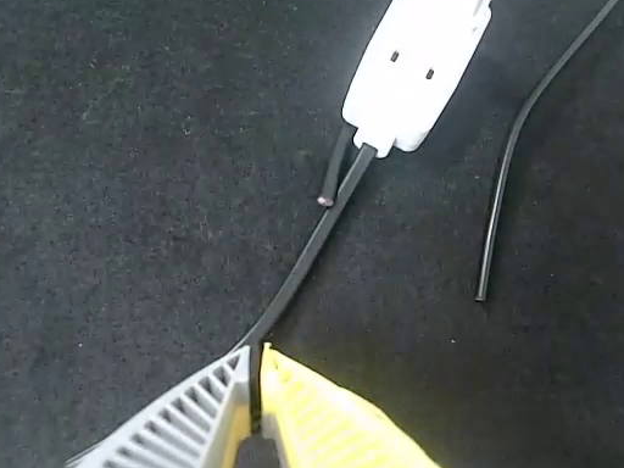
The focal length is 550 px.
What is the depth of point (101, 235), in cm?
17.3
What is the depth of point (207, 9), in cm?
19.9
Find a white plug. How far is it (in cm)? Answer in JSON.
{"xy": [423, 45], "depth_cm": 16.0}
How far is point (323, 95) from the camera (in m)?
0.186
